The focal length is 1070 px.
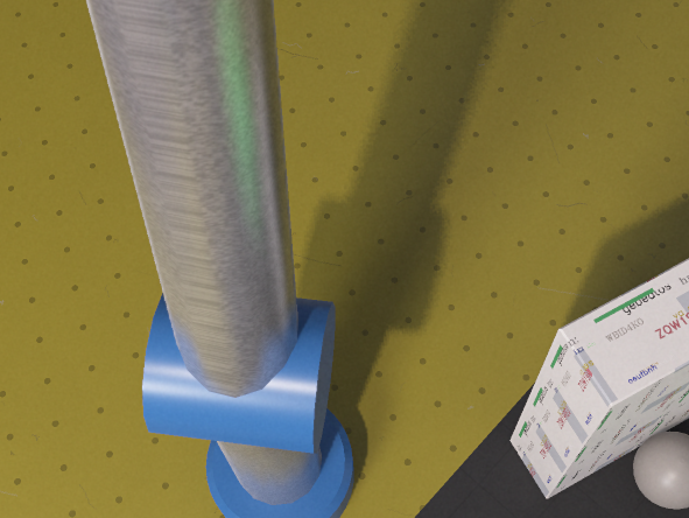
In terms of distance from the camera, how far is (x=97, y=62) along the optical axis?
2.321ft

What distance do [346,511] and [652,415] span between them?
0.571 feet

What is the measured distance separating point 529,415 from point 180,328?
23.2 cm

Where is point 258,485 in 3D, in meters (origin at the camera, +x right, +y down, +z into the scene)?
(-0.041, 0.108, 0.514)

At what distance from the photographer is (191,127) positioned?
269mm

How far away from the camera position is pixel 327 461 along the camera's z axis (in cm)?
56.0

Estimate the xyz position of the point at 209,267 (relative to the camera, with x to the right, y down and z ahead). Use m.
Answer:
(-0.040, 0.003, 0.320)

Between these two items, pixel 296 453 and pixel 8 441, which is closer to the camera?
pixel 296 453

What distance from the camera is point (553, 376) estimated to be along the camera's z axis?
1.538 feet

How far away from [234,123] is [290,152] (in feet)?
1.32

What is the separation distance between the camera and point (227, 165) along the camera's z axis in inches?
11.18

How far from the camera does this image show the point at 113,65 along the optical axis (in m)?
0.26

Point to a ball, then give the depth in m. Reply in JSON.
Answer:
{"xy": [673, 470], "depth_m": 0.549}

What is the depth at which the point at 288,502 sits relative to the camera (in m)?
0.55

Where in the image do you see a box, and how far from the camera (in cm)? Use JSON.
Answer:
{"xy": [648, 359], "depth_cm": 42.5}

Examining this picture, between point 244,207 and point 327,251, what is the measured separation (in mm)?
346

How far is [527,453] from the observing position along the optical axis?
57.4cm
